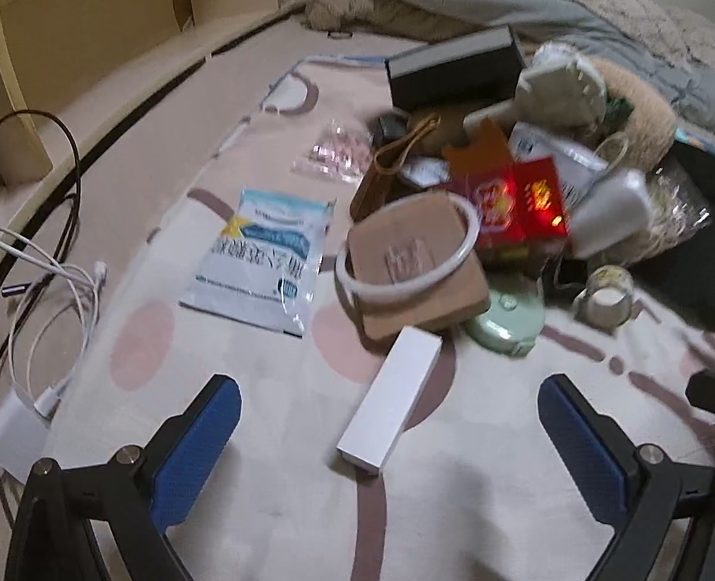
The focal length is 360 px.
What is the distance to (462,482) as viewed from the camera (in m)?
0.130

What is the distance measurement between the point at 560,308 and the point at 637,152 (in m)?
0.127

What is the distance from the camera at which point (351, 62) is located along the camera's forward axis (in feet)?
1.153

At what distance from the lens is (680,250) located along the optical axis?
173 millimetres

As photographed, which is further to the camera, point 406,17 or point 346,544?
point 406,17

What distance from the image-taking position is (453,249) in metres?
0.169

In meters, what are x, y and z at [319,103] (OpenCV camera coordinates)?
(-0.038, -0.172, 0.298)

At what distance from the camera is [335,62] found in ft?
1.136

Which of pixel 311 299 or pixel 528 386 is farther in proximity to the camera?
pixel 311 299

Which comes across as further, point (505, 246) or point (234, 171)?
point (234, 171)

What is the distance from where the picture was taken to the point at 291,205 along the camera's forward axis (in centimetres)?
22.1

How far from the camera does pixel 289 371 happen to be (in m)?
0.160

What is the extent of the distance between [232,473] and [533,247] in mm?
181

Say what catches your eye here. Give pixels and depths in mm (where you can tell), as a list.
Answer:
- long white box [390, 404]: 136 mm
- wooden headboard shelf [99, 11]
- grey-beige quilt [594, 0]
- patterned bedsheet [250, 489]: 124 mm
- tape roll [608, 294]: 172 mm
- green round tape measure [506, 323]: 174 mm

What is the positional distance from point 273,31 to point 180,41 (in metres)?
0.204

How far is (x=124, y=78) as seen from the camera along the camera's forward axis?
16.14 inches

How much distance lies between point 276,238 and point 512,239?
0.130m

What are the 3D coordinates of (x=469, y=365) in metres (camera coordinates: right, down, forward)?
(0.055, 0.037, 0.168)
